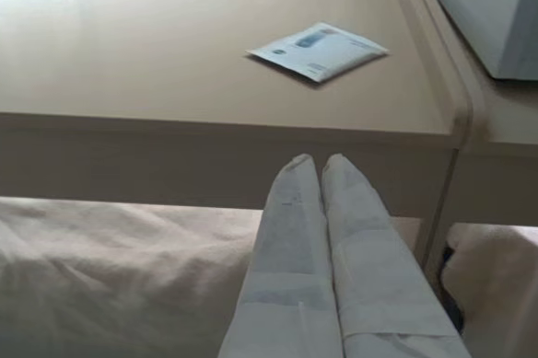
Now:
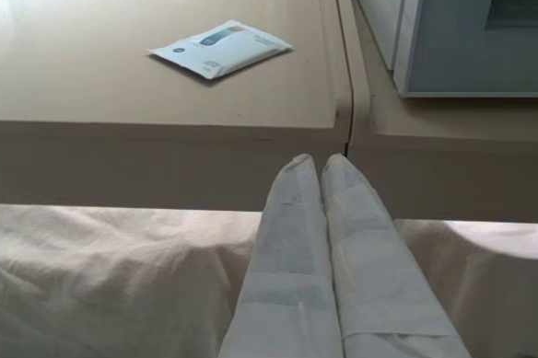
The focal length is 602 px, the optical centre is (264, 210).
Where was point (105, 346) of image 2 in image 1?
[170, 345]
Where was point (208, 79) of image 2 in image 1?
[316, 82]
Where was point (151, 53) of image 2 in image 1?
[250, 54]
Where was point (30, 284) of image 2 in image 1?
[98, 282]
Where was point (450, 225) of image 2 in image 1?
[519, 230]
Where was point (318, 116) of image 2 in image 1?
[433, 122]
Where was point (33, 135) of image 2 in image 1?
[146, 134]
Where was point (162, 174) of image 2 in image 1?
[269, 176]
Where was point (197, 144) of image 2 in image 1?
[310, 147]
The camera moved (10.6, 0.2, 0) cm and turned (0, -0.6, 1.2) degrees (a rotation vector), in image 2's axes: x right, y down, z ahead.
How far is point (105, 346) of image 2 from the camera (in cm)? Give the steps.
Same point in image 1: (170, 345)
Lens distortion: small
Without the rotation = (170, 345) rotated by (0, 0.6, -1.2) degrees = (179, 347)
Parallax in x = 179 - 105 = 74 px
Pixels from centre = 179 - 264 = -85 px
Depth = (focal length * move right - pixels from centre * move ahead) / parallax = (602 * 10.6 - (-85) * 0) / 74 = (6381.2 - 0) / 74 = 6381.2 / 74 = 86.2 cm
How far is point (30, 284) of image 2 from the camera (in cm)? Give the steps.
Same point in image 1: (98, 282)
Lens distortion: small
Without the rotation = (98, 282) rotated by (0, 0.6, -1.2) degrees = (106, 285)
Parallax in x = 106 - 30 = 76 px
Pixels from centre = 106 - 264 = -158 px
Depth = (focal length * move right - pixels from centre * move ahead) / parallax = (602 * 10.6 - (-158) * 0) / 76 = (6381.2 - 0) / 76 = 6381.2 / 76 = 84.0 cm
